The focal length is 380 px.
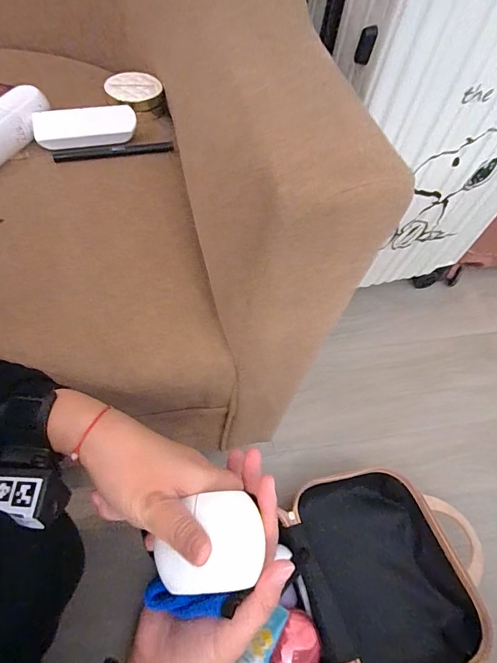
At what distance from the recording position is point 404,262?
851 millimetres

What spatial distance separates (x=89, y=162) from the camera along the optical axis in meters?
0.449

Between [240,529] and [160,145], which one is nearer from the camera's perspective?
[240,529]

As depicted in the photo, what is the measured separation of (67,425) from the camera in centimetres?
25.7

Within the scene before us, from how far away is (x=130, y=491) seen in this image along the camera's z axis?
24.3cm

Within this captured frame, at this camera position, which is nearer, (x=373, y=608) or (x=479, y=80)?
(x=479, y=80)

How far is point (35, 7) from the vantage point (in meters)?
0.551

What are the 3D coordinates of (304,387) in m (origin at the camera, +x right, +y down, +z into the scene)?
(0.112, 0.118, 0.809)

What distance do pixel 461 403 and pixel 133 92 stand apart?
0.833 m

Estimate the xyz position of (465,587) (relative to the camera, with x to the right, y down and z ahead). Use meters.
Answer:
(0.333, 0.398, 0.610)

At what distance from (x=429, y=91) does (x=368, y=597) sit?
72.8 centimetres

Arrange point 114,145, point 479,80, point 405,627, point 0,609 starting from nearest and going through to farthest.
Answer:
point 0,609 → point 114,145 → point 479,80 → point 405,627

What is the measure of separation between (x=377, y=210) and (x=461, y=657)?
0.662m

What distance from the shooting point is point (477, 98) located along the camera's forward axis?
54.7 centimetres

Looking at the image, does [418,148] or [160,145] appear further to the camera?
[418,148]

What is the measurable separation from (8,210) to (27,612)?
394mm

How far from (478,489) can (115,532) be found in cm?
66.2

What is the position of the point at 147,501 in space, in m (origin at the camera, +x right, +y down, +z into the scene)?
(-0.066, 0.111, 0.242)

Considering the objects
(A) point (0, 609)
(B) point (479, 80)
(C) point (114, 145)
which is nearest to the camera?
(A) point (0, 609)

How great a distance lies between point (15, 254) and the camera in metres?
0.365

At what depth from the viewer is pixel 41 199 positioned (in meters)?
0.410

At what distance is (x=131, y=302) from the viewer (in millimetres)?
352

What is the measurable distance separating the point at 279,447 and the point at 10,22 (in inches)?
32.67
